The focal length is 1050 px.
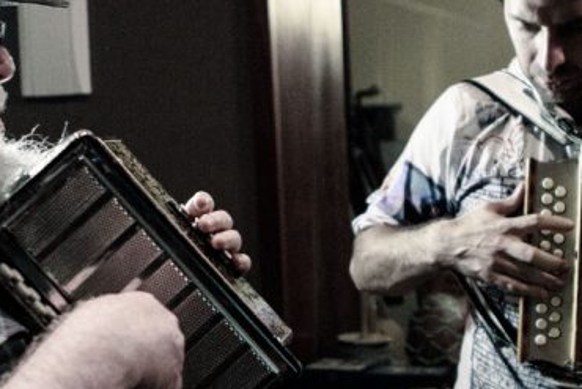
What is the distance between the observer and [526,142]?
2.16 m

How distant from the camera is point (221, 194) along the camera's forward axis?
9.81 ft

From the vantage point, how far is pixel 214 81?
2.98 m

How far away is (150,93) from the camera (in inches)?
119

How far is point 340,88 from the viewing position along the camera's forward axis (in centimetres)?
315

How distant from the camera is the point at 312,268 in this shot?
299cm

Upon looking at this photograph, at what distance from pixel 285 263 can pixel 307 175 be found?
266mm

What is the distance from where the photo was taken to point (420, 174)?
2.29 meters

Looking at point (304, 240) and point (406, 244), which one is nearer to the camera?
point (406, 244)

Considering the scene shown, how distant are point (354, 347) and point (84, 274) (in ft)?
5.63

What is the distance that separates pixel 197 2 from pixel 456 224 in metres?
1.24

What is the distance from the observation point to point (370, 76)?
12.2 feet

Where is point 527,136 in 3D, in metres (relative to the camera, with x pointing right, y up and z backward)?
(0.49, 0.12, -2.16)

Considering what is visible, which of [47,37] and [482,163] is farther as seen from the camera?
[47,37]

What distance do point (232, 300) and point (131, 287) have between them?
158 mm

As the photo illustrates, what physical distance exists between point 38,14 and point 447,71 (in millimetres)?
1661

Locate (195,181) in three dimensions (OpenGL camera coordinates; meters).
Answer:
(-0.27, 0.04, -3.01)

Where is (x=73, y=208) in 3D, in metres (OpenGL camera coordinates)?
(-0.31, -0.02, -1.48)

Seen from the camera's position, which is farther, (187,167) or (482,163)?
(187,167)

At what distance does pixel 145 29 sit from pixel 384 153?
0.88 metres

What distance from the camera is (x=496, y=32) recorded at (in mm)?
4040
